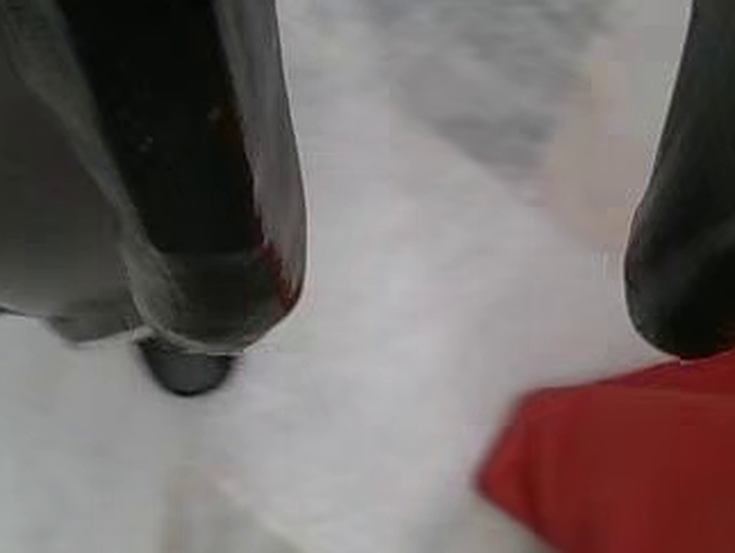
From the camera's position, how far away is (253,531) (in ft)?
1.959

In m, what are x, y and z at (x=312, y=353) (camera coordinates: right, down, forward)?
(-0.037, 0.054, 0.613)

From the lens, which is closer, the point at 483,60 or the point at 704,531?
the point at 704,531

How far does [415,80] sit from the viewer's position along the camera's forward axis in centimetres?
64.1

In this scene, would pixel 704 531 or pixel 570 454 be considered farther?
pixel 570 454

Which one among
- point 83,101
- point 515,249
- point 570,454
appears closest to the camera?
point 83,101

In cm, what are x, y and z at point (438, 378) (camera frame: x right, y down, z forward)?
(4.9, 7.1, 61.5)

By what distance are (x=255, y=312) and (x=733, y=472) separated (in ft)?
1.120

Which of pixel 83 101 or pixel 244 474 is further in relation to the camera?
pixel 244 474

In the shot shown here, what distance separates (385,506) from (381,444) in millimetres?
42

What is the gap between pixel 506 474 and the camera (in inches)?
23.39

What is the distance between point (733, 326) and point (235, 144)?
55 millimetres

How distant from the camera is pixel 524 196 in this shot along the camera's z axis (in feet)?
2.077

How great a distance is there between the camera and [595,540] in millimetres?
470

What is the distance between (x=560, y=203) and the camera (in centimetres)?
63.4

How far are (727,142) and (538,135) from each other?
1.900 ft

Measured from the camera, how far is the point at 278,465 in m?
0.603

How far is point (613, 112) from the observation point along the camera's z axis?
2.118ft

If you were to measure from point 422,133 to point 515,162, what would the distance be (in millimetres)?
69

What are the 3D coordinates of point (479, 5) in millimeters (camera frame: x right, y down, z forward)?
(80, -194, 652)

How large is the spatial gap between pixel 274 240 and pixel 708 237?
0.039 meters

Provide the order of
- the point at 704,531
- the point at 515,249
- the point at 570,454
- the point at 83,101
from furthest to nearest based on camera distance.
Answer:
the point at 515,249 > the point at 570,454 > the point at 704,531 > the point at 83,101

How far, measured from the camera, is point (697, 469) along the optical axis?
1.313ft
